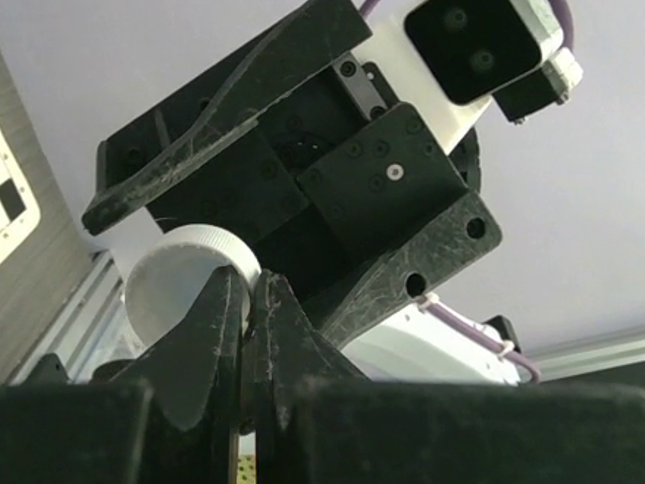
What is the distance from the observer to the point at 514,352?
50.9cm

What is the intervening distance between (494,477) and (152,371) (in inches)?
2.32

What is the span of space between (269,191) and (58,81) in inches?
21.90

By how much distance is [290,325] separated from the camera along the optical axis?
10.3 cm

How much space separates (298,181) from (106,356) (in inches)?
22.16

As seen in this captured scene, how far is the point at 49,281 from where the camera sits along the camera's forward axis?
0.639m

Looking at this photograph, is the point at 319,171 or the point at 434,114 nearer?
the point at 319,171

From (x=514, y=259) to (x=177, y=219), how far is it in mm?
642

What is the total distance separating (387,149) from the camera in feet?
0.764

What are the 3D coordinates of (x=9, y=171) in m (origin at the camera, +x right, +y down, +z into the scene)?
(-0.317, -0.071, 0.607)

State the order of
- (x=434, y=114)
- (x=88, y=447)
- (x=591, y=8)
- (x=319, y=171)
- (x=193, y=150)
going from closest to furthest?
(x=88, y=447) < (x=193, y=150) < (x=319, y=171) < (x=434, y=114) < (x=591, y=8)

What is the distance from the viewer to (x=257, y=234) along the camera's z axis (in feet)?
0.757

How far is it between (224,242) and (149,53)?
596 millimetres

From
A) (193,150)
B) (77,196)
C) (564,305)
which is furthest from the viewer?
(564,305)

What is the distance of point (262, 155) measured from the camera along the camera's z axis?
228 mm

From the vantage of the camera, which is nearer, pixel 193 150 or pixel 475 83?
pixel 193 150

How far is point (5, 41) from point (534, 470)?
0.760m

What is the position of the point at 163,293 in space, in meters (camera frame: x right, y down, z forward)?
(-0.037, 0.012, 0.144)

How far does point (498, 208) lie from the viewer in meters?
0.773

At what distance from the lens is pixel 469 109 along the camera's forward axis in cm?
25.4

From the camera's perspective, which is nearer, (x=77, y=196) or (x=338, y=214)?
(x=338, y=214)

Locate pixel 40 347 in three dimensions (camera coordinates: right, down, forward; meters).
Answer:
(-0.274, 0.103, 0.595)

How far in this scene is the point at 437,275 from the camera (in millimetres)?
220
